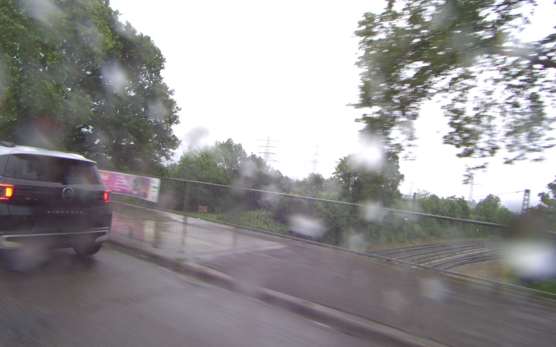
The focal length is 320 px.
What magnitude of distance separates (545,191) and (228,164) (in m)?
53.6

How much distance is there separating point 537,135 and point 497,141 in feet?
4.64

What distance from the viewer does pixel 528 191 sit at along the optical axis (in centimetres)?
2952

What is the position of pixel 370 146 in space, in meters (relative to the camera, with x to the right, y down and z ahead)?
(3.34, -0.91, 11.69)

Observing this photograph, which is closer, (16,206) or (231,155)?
(16,206)

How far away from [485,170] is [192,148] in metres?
55.1

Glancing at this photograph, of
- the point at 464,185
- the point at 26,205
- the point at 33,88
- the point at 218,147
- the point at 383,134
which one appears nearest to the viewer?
the point at 26,205

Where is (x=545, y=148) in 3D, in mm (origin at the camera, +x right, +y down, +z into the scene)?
(9232, -825, 11232)

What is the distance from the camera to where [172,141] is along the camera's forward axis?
38752mm

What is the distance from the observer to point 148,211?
11.2 meters

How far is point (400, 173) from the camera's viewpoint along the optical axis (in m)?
72.5

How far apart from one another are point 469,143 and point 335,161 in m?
51.2

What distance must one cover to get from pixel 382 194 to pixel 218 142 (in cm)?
3607

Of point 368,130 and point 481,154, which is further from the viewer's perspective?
point 481,154

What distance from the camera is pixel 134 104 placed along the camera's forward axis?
3465cm

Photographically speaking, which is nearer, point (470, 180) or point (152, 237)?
point (152, 237)

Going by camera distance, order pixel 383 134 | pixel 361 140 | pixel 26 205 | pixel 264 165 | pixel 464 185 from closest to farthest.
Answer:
pixel 26 205 → pixel 383 134 → pixel 361 140 → pixel 464 185 → pixel 264 165

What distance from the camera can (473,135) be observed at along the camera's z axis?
40.6 ft

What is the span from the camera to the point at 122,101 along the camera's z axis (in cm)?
3958

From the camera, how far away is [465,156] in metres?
12.4

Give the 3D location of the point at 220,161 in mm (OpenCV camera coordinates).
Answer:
(-10926, -2179, 61456)

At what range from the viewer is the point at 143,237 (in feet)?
36.5

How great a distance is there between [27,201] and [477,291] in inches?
1412
